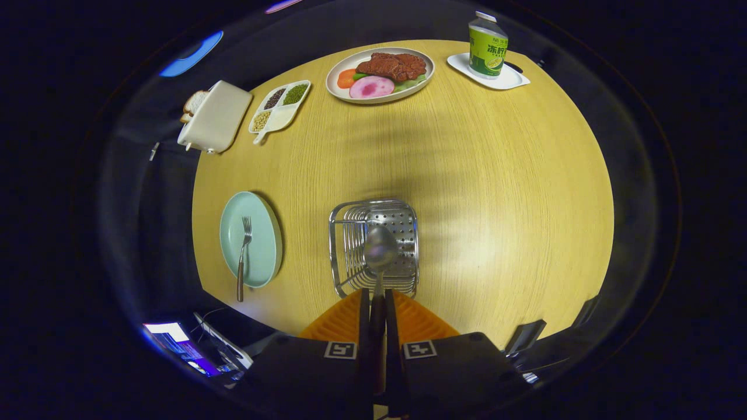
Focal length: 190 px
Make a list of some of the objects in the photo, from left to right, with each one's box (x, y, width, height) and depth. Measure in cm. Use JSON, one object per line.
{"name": "light green plate", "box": [219, 191, 63, 97], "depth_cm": 31.6}
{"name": "divided white tray", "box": [249, 80, 62, 65], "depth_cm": 31.2}
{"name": "pink round slice", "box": [350, 76, 45, 23], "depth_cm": 25.8}

